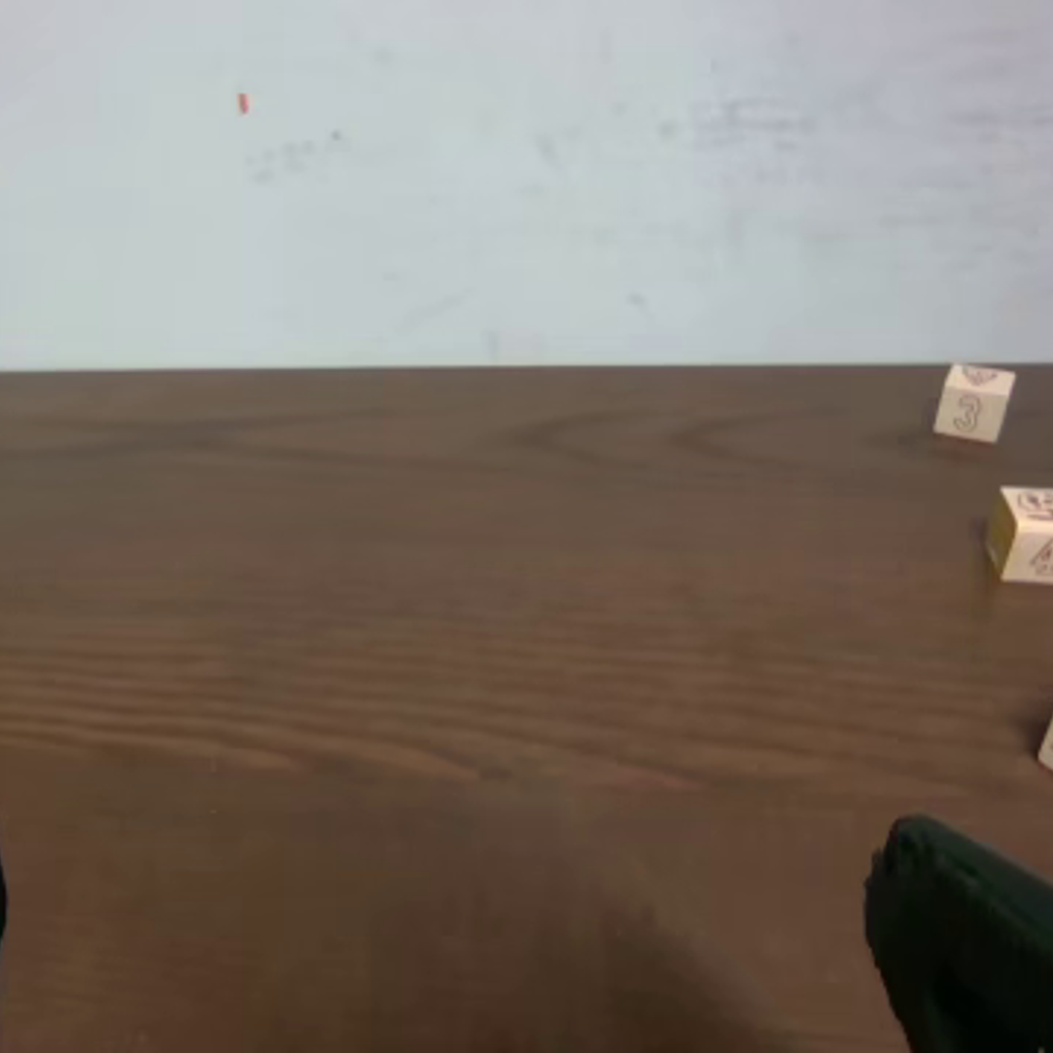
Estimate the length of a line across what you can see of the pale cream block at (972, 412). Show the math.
Actual size: about 3.5 cm
Endpoints: (967, 436), (982, 368)
Size in pixels = sqrt((982 - 967)^2 + (436 - 368)^2) = 70 px
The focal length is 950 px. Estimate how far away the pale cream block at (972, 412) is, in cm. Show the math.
Depth = focal length * actual size / size in pixels = 950 * 3.5 / 70 = 47.5 cm
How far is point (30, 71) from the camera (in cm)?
55.2
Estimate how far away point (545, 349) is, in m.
0.604
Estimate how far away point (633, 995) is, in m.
0.253
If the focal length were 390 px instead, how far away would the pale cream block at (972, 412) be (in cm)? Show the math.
Depth = focal length * actual size / size in pixels = 390 * 3.5 / 70 = 19.5 cm
